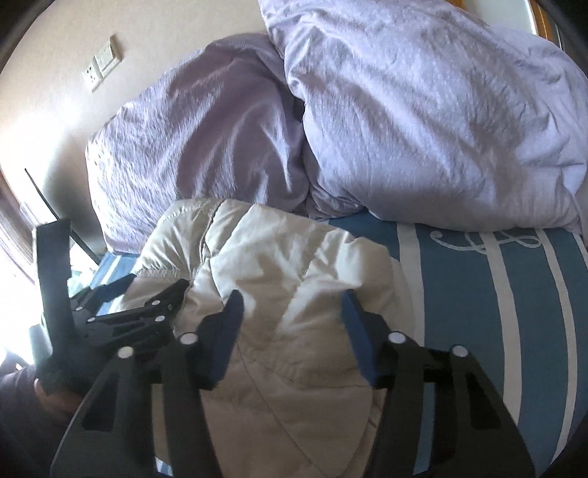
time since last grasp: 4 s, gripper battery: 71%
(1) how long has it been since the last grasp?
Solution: 4 seconds
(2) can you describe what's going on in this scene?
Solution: a black gripper is reaching toward a crumpled cream-colored piece of fabric on a bed with a dark blue striped sheet. two puffy lavender-grey pillows sit behind it, and there's a white switch or outlet plate on the wall. another black gripper-like device shows up at the left, next to the fabric.
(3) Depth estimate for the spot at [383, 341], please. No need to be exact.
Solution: The camera depth at the spot at [383, 341] is 3 inches.
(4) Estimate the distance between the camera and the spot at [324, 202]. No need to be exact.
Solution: The picture puts the spot at [324, 202] at a depth of 13 inches.
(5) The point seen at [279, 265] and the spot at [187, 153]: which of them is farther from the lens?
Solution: Comparing the spot at [187, 153] and the point seen at [279, 265], the more distant object is the spot at [187, 153].
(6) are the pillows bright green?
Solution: no, they're a pale lavender-grey.
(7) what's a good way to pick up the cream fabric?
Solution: pinch one of its raised folds near the top and lift slowly so it doesn't snag or drag the bedding.
